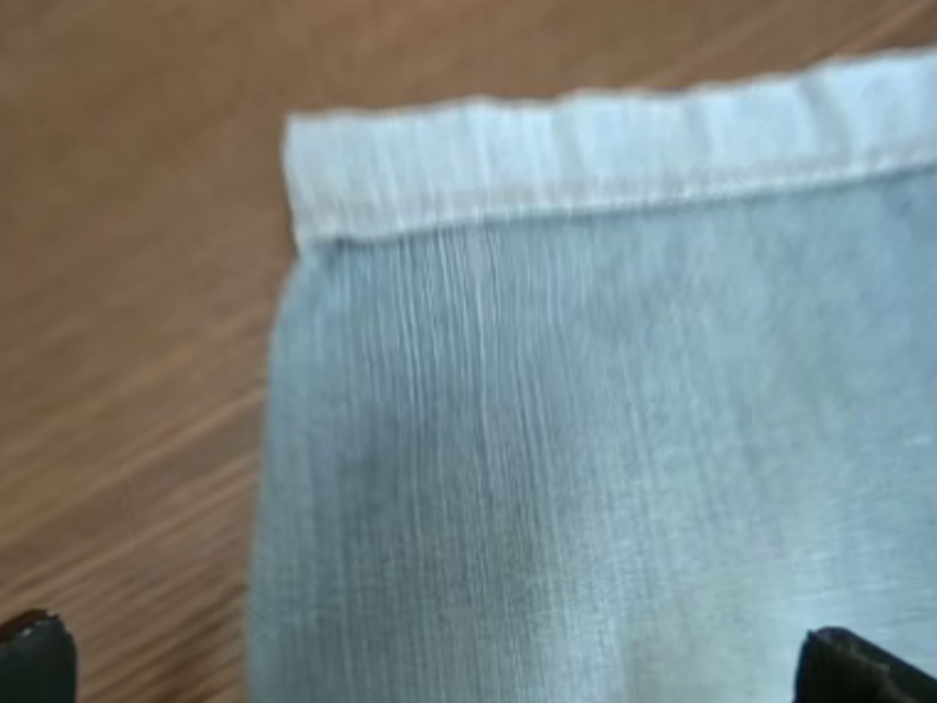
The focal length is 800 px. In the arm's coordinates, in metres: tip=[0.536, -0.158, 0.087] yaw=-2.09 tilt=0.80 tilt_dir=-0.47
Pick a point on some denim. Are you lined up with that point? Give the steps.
Denim: pixel (728, 386)
Where the gripper would land if it went straight down: (454, 659)
Offset right in the image ≈ 0.068 m
Offset up in the image ≈ 0.065 m
Image right, in the arm's axes = (cos(yaw), sin(yaw)) = (cos(-2.09), sin(-2.09)) = (-0.496, -0.868)
Image up, in the arm's axes = (-sin(yaw), cos(yaw)) = (0.868, -0.496)
Move = offset right * image right + offset up * image up = 0.068 * (-0.496, -0.868) + 0.065 * (0.868, -0.496) = (0.023, -0.091) m
Goal = tip + move = (0.536, -0.158) + (0.023, -0.091) = (0.559, -0.249) m
Distance to move = sqrt(0.023^2 + (-0.091)^2) = 0.094 m
Lined up (within 0.02 m)? 0.094 >= 0.02, so no
